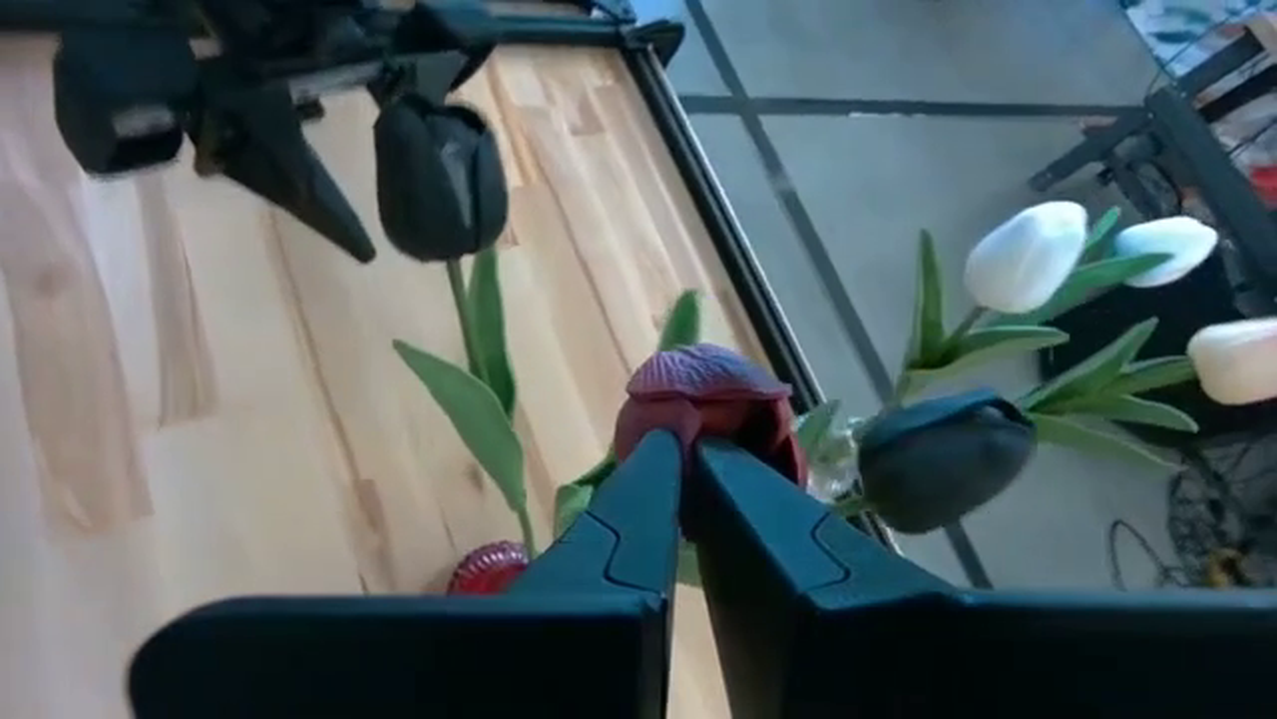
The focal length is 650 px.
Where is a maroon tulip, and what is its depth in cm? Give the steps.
Pixel: (703, 392)
Edges: (628, 397), (790, 420)
Span in the image = sqrt((790 - 628)^2 + (420 - 397)^2) = 164 px
Real span: about 2.8 cm
Distance from the camera = focal length * real span / span in the image = 650 * 2.8 / 164 = 11.1 cm
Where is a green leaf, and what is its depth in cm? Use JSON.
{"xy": [463, 396], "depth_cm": 22.2}
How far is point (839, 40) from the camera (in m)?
2.48
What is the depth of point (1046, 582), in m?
1.89
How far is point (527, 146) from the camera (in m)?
0.55
